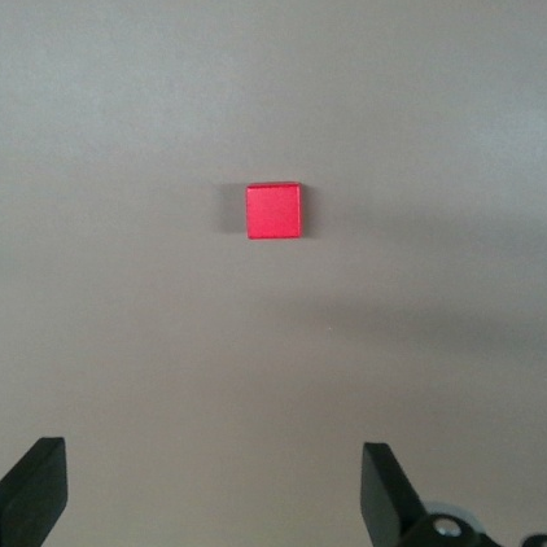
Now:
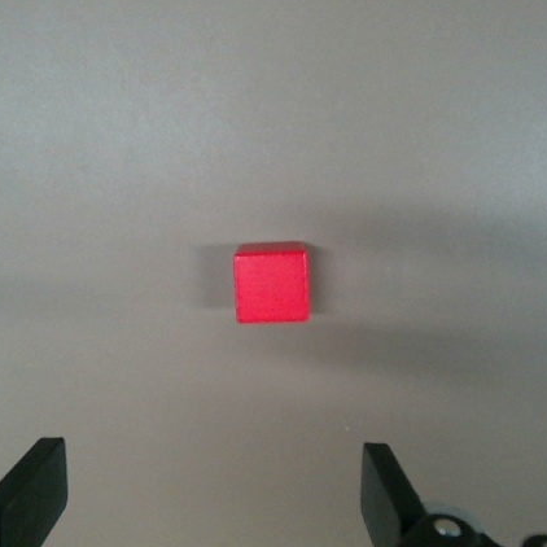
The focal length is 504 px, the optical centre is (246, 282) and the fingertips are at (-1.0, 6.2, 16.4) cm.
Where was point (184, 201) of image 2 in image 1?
[208, 150]
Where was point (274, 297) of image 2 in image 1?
[275, 218]
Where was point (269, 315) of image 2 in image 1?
[272, 233]
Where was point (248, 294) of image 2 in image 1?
[256, 217]
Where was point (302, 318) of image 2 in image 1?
[297, 235]
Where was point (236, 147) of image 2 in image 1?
[248, 108]
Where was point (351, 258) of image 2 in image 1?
[335, 194]
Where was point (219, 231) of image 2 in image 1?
[235, 173]
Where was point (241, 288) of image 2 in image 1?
[251, 212]
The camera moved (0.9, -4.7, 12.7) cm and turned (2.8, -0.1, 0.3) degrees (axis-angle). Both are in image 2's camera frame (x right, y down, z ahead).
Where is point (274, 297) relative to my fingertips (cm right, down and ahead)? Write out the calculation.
Match in image 1: (275, 218)
Lens distortion: small
Corrected for the turn = (275, 218) rotated by (-2.8, 0.1, -0.3) degrees = (275, 243)
Parallax in y = 243 - 297 = -54 px
Pixels from centre = 243 - 282 = -39 px
Depth = (focal length · move down - pixels from centre · move ahead) / parallax = (504 · (-4.7) - (-39) · 12.7) / (-54) = (-2368.8 - (-495.3)) / (-54) = -1873.5 / (-54) = 34.7 cm
Right of the camera = (x - centre x) · depth / focal length = (274 - 246) · 34.7 / 504 = 1.9 cm
Down from the camera = (y - centre y) · depth / focal length = (297 - 282) · 34.7 / 504 = 1.0 cm
Offset = (right, down, depth) - fingertips = (1.9, 1.0, 34.7) - (-1.0, 6.2, 16.4) = (2.9, -5.2, 18.3) cm
Between the fingers? no
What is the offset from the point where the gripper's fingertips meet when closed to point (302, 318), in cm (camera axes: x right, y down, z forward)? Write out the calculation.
Match in image 1: (297, 235)
Lens distortion: small
Corrected for the turn = (297, 235) rotated by (-2.8, 0.1, -0.3) degrees = (298, 259)
Parallax in y = 259 - 318 = -59 px
Pixels from centre = 259 - 282 = -23 px
Depth = (focal length · move down - pixels from centre · move ahead) / parallax = (504 · (-4.7) - (-23) · 12.7) / (-59) = (-2368.8 - (-292.1)) / (-59) = -2076.7 / (-59) = 35.2 cm
Right of the camera = (x - centre x) · depth / focal length = (302 - 246) · 35.2 / 504 = 3.9 cm
Down from the camera = (y - centre y) · depth / focal length = (318 - 282) · 35.2 / 504 = 2.5 cm
Offset = (right, down, depth) - fingertips = (3.9, 2.5, 35.2) - (-1.0, 6.2, 16.4) = (4.9, -3.7, 18.8) cm
Between the fingers? no
